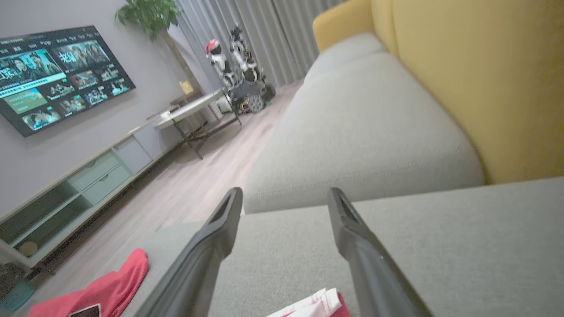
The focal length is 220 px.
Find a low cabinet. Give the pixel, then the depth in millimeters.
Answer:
(79, 184), 1672 millimeters

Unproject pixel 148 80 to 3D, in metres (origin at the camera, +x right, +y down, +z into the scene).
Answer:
(-1.700, -1.214, 2.707)

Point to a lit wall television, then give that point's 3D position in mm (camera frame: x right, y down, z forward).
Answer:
(57,75), at (-2020, -910, 1834)

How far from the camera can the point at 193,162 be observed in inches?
84.48

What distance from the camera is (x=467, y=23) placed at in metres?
0.361

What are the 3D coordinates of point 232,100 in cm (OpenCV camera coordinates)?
(-69.1, -104.9, 299.6)

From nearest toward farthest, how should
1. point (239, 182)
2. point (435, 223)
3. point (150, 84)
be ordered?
point (435, 223)
point (239, 182)
point (150, 84)

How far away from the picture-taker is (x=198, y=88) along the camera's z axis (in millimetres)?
3064

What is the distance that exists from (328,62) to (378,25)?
0.549 m

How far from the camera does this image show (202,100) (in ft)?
6.904

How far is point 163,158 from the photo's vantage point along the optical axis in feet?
9.184

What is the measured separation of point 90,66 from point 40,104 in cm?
64.2

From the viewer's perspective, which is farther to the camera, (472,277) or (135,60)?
(135,60)

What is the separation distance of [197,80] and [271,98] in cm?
133.5

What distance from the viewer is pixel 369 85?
80.9 centimetres

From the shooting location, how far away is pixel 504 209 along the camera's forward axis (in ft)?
0.817

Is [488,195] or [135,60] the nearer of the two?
[488,195]

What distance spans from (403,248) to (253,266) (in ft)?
0.677

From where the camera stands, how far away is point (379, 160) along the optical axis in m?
0.465
